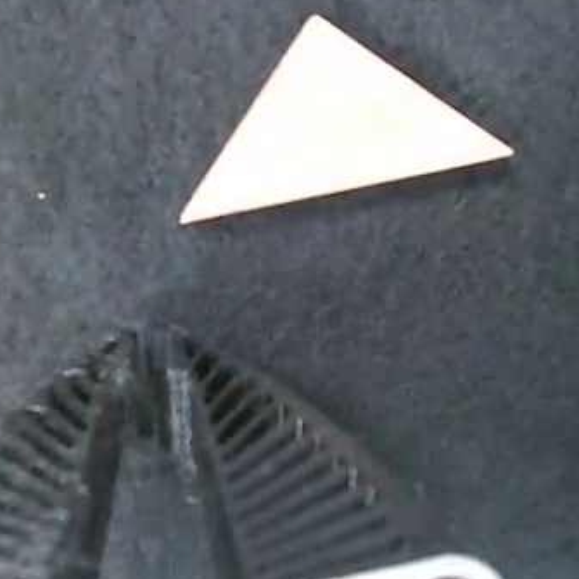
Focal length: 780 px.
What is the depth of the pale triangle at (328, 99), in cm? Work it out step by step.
True span ≈ 2.6 cm
Edges: (311, 17), (347, 191)
Apparent span = √((347 - 311)² + (191 - 17)²) = 178 px
Distance = focal length × true span / apparent span = 780 × 2.6 / 178 = 11.4 cm
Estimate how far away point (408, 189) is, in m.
0.12
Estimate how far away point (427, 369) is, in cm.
12.6
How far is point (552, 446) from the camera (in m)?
0.13
